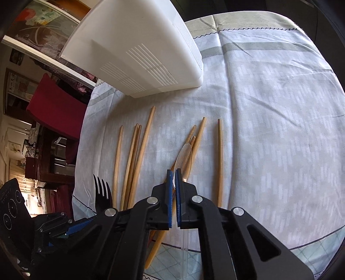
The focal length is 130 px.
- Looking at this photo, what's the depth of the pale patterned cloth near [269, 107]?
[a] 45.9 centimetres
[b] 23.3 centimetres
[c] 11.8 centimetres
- c
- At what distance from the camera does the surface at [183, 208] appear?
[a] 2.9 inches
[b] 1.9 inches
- a
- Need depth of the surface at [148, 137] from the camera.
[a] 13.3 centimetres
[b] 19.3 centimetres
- b
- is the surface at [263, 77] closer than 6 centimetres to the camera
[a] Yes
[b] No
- b
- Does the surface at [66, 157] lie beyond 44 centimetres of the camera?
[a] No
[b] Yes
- b
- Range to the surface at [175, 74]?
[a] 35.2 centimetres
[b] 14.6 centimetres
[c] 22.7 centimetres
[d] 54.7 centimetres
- b
